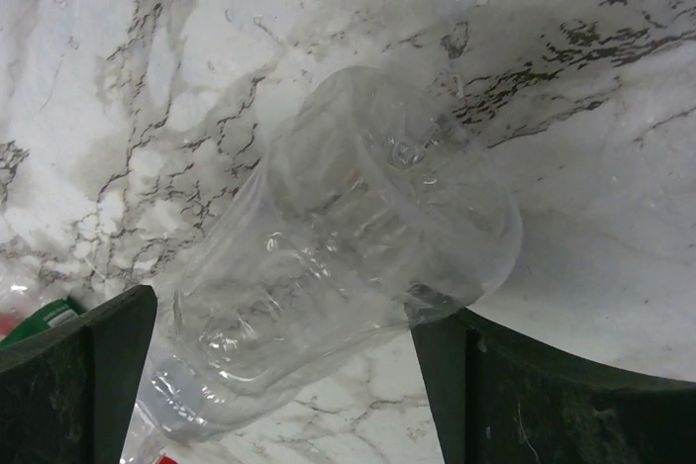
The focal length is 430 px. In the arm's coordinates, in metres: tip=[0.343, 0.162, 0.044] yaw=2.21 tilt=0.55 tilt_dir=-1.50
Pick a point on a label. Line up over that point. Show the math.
Label: at (55, 314)
Going straight down, the gripper lands at: (316, 248)
Gap right in the image ~ -0.172 m
Gap up in the image ~ -0.092 m
Image right, in the arm's axes = (cos(yaw), sin(yaw)) = (cos(2.21), sin(2.21)) = (-0.597, 0.803)
Image up, in the arm's axes = (-sin(yaw), cos(yaw)) = (-0.803, -0.597)
Move = gap right * image right + gap up * image up = -0.172 * (-0.597, 0.803) + (-0.092) * (-0.803, -0.597) = (0.177, -0.083) m
New position = tip + move = (0.343, 0.162) + (0.177, -0.083) = (0.520, 0.079) m
Length of the move = sqrt(0.177**2 + (-0.083)**2) = 0.195 m
Already lined up (within 0.02 m)? 0.195 >= 0.02, so no
